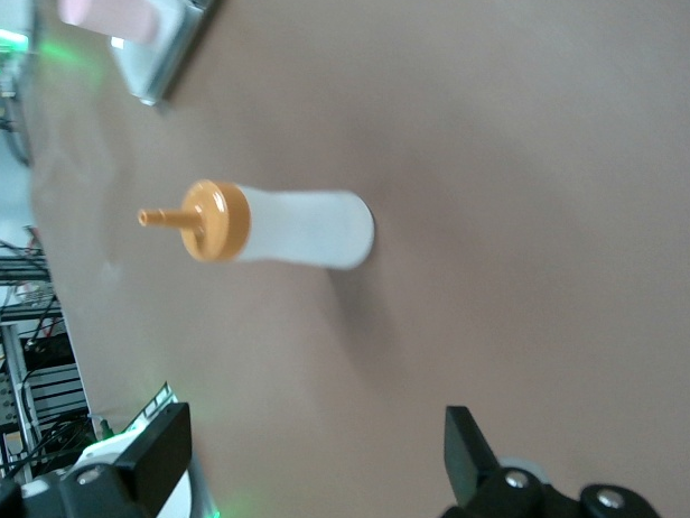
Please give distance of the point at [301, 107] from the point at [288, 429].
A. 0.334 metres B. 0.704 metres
A
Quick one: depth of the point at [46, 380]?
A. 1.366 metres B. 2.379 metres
A
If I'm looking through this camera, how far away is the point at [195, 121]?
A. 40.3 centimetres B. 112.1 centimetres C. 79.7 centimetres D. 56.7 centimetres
D
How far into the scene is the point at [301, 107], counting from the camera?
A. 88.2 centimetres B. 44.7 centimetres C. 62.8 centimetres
B
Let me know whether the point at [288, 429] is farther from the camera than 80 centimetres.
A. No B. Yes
A
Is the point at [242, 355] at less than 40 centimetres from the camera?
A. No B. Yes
A
